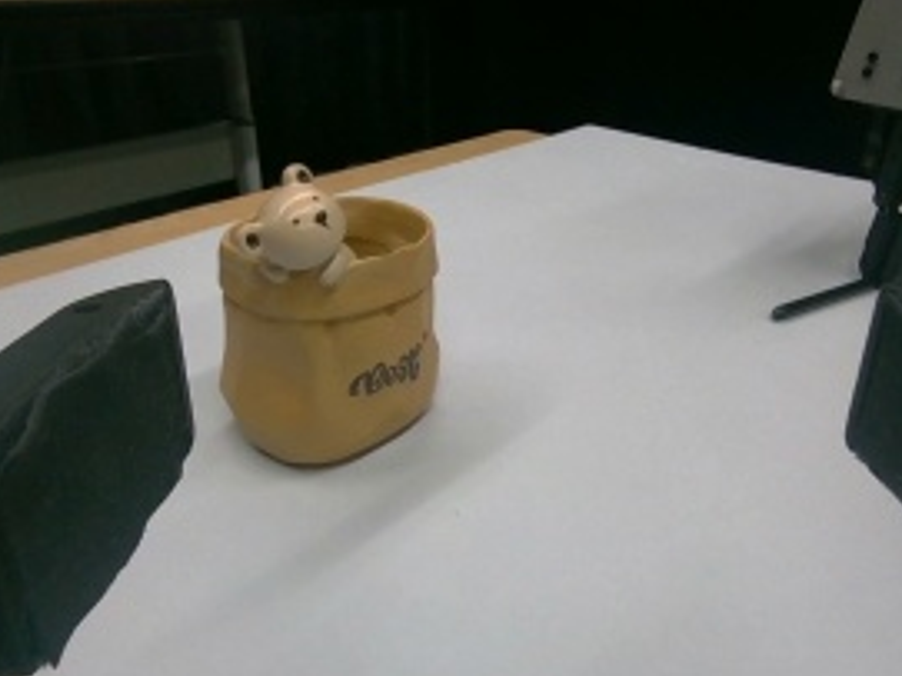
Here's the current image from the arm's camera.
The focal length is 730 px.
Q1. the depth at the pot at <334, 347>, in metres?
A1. 0.245

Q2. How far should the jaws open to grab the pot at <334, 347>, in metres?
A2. 0.075

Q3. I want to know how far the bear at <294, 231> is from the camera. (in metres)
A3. 0.217

